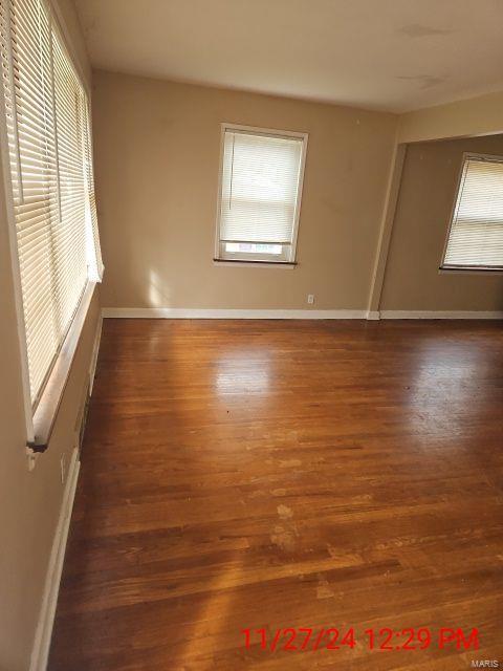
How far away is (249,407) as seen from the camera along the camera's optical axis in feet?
10.3

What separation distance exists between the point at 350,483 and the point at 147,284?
133 inches

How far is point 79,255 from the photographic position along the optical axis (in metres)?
2.84

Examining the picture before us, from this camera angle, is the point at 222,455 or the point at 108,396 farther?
the point at 108,396

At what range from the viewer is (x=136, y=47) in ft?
10.9

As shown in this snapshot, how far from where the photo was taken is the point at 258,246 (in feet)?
16.8

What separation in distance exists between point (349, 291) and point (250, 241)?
1.52 metres

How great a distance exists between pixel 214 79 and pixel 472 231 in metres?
3.86

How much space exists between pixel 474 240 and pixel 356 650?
5570 mm

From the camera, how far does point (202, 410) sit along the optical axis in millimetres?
3051

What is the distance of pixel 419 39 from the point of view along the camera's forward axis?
2676 mm

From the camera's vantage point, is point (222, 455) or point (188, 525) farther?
point (222, 455)

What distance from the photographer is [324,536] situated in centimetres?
198

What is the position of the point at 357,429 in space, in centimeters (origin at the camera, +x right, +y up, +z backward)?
(74, -65, -295)

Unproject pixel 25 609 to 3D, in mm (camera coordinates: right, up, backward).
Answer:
(-633, -768, -1184)

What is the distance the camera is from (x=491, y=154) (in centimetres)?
543

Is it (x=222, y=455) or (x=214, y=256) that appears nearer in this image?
(x=222, y=455)

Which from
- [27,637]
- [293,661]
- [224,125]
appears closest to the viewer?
[27,637]

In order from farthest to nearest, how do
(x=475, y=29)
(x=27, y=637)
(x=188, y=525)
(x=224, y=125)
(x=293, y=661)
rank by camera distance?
(x=224, y=125)
(x=475, y=29)
(x=188, y=525)
(x=293, y=661)
(x=27, y=637)

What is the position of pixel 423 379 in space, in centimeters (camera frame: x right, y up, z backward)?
(160, -40, -391)

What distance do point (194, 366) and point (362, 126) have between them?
348 centimetres

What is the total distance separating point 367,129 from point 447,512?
437 cm

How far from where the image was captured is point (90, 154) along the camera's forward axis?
3.62 metres
